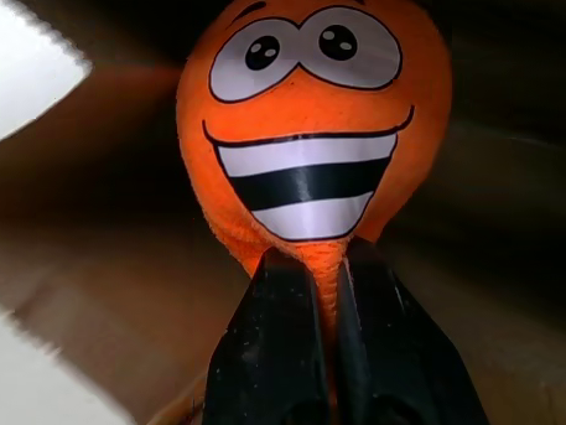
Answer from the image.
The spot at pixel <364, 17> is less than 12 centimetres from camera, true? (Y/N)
Y

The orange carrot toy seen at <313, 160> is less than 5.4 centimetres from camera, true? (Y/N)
N

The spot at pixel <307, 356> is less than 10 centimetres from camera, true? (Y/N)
Y

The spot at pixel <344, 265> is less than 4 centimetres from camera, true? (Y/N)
N

